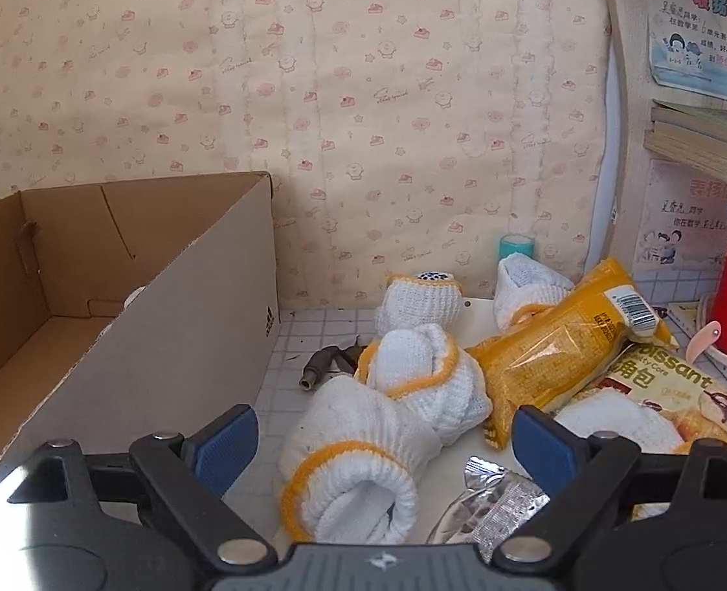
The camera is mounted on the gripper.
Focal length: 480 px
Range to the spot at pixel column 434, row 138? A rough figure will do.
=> ~32 cm.
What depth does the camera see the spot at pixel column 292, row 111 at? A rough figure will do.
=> ~32 cm.
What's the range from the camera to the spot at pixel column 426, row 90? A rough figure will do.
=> ~31 cm.
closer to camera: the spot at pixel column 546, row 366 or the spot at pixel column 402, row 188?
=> The spot at pixel column 546, row 366.
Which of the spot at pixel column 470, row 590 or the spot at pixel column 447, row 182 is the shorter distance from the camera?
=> The spot at pixel column 470, row 590.
